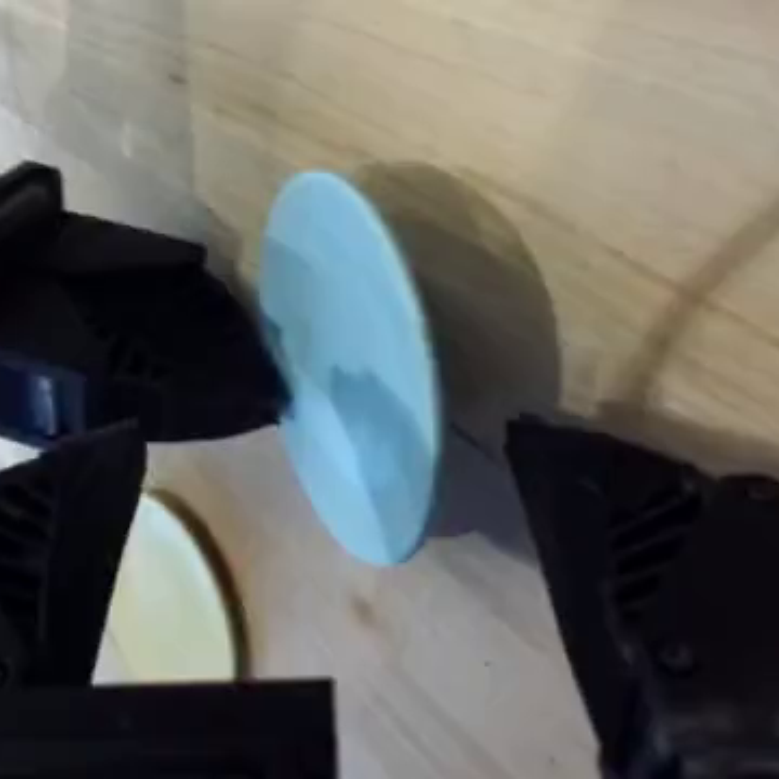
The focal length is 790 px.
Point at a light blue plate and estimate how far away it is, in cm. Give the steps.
Position in the image: (338, 293)
Edge pixels: (318, 173), (389, 562)
Size in the image = sqrt((389 - 318)^2 + (562 - 173)^2) = 395 px
True size: about 10.8 cm
Distance = focal length * true size / size in the image = 790 * 10.8 / 395 = 21.6 cm
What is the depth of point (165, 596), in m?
0.372
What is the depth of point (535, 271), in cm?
20.2
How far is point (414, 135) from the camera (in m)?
0.223
